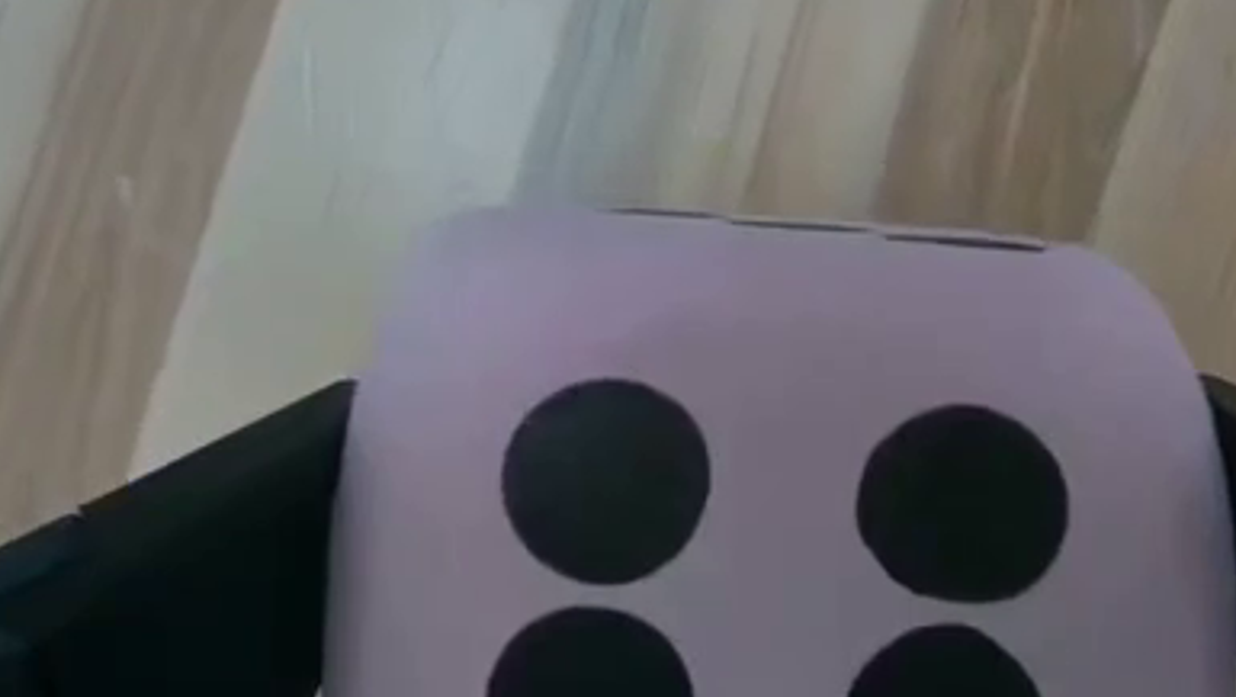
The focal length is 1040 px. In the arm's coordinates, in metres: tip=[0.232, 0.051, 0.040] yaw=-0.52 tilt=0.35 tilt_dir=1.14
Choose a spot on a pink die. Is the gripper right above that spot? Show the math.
Pink die: at (784, 528)
Going straight down, the gripper lands at: (783, 419)
Error right in the image ≈ -0.001 m
Error up in the image ≈ -0.004 m
Image right, in the arm's axes = (cos(yaw), sin(yaw)) = (cos(-0.52), sin(-0.52)) = (0.868, -0.497)
Image up, in the arm's axes = (-sin(yaw), cos(yaw)) = (0.497, 0.868)
Move = error right × image right + error up × image up = -0.001 × (0.868, -0.497) + (-0.004) × (0.497, 0.868) = (-0.003, -0.003) m
Goal = tip + move = (0.232, 0.051) + (-0.003, -0.003) = (0.229, 0.048) m
Distance to move = √((-0.003)² + (-0.003)²) = 0.004 m
Lined up (within 0.02 m)? 0.004 < 0.02, so yes
